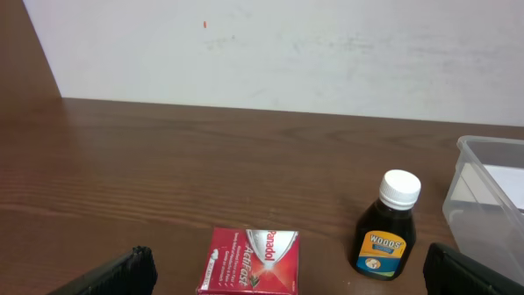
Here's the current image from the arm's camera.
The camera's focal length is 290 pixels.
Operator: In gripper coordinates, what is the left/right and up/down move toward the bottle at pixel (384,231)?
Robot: right 0.089 m / down 0.092 m
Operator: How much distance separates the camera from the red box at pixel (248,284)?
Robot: ~0.238 m
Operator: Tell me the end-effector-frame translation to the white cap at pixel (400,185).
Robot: right 0.095 m / down 0.048 m / forward 0.126 m
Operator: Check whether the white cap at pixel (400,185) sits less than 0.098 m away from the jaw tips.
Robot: no
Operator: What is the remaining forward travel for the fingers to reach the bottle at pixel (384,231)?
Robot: ~0.123 m
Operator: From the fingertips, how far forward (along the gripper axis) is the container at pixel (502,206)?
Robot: ~0.125 m
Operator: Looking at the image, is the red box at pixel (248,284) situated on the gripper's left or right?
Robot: left
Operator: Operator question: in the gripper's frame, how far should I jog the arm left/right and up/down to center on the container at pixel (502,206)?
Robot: right 0.185 m / down 0.068 m
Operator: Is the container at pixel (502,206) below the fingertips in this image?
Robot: no
